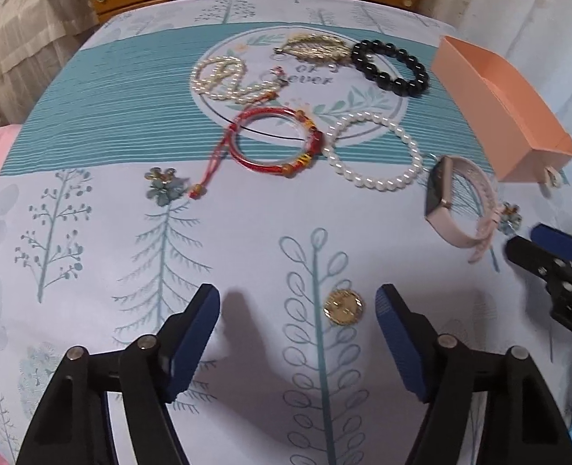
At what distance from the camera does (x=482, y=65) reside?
0.232 metres

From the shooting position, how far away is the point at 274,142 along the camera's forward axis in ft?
0.583

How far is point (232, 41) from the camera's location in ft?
0.778

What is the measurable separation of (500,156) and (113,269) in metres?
0.302

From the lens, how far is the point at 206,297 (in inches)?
4.03

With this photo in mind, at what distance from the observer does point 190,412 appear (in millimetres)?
109

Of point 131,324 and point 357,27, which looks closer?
point 131,324

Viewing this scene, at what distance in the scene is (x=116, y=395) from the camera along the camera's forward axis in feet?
0.353

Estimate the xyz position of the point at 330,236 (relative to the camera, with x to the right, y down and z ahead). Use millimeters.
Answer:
(25, 2, 152)

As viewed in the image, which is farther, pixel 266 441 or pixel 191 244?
pixel 191 244

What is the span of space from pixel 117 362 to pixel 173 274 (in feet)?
0.244

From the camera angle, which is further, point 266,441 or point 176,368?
point 266,441

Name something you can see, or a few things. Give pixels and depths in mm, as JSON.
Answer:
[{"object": "gold brooch", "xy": [344, 308], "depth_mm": 135}, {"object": "bedspread", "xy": [262, 244], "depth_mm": 148}]

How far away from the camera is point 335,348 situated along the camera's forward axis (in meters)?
0.127

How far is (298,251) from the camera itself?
147 millimetres

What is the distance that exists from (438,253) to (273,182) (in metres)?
0.114

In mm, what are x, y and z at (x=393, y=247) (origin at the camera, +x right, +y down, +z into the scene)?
(64, 9, 151)

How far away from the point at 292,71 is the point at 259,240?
164mm
